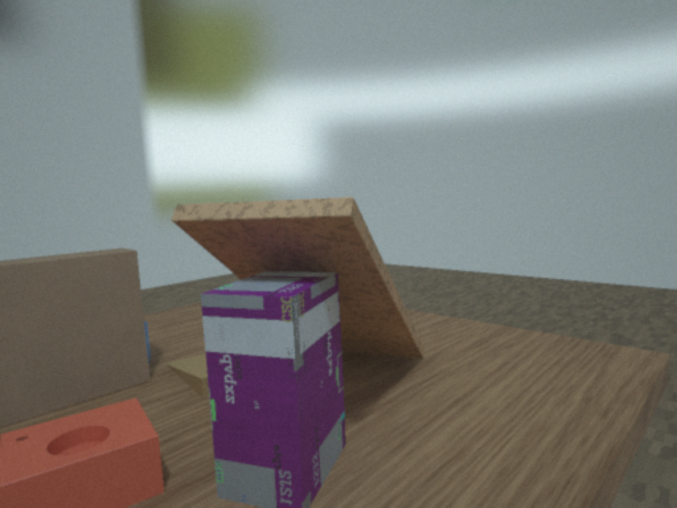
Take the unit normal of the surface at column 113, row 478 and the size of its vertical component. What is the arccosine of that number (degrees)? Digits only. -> 90
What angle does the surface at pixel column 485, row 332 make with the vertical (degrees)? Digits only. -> 90
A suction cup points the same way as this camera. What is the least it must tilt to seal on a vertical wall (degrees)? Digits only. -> 7
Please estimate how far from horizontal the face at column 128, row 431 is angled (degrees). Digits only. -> 0
